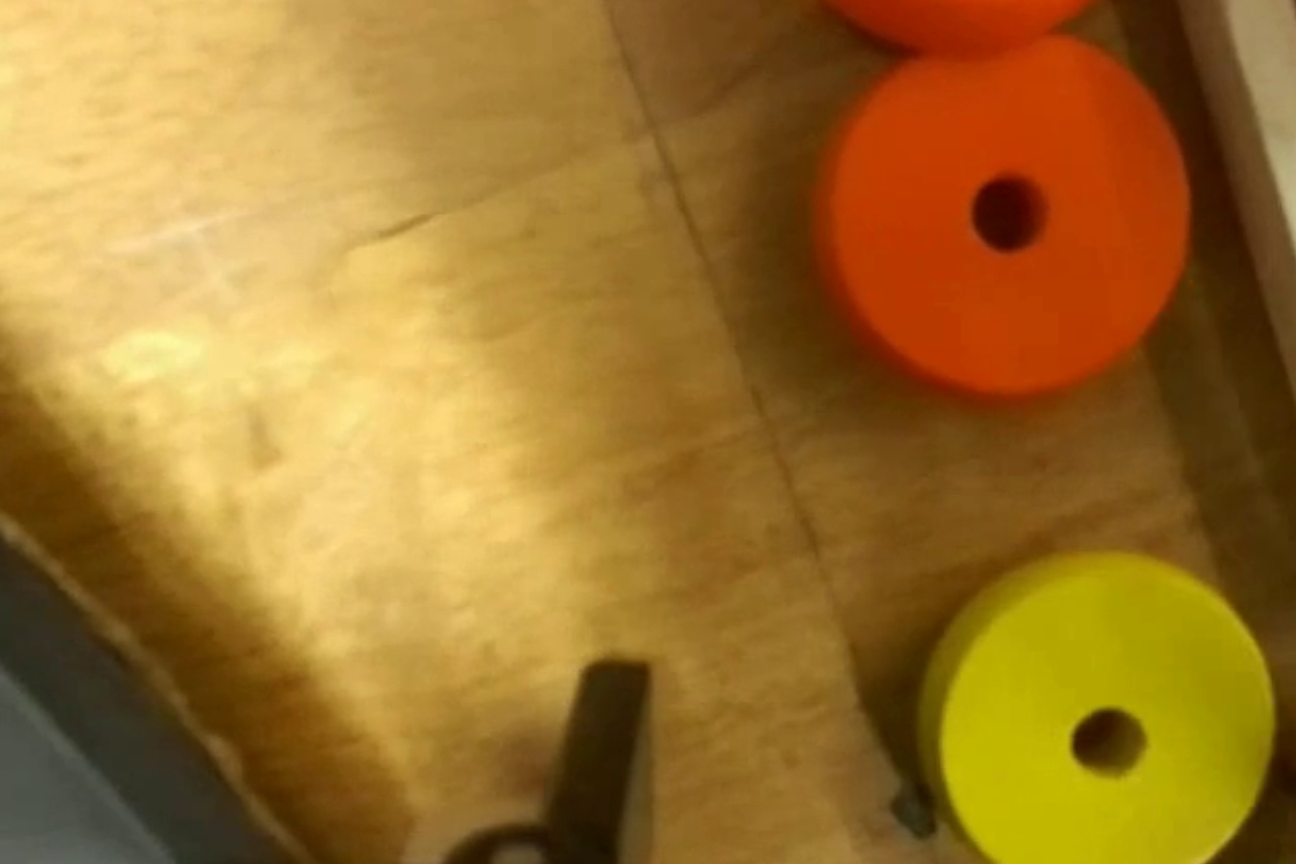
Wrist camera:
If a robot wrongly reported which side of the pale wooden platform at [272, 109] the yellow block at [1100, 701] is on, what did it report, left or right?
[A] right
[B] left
B
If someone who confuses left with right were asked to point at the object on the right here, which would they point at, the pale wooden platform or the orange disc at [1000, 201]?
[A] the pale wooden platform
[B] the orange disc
A
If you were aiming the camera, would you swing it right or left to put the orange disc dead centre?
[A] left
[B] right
B
